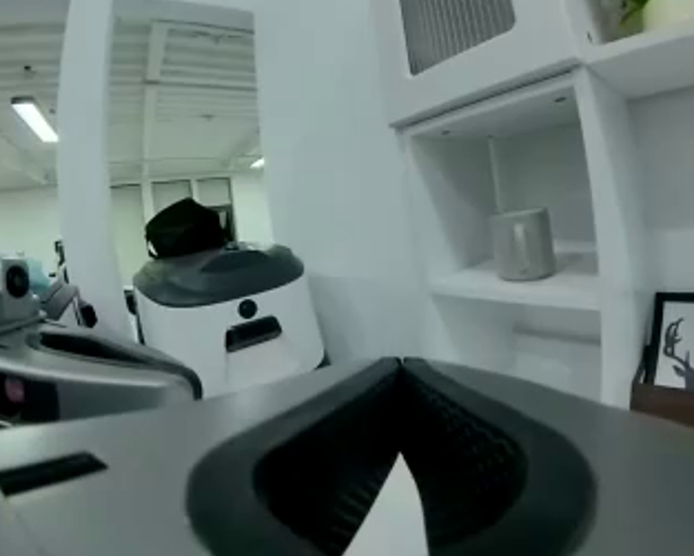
### Where in the image can you see the cup? Answer "N/A" if you can't see it.
(524,244)

### How far does the camera sit from the spot at pixel (468,357)?
Approx. 573 mm.

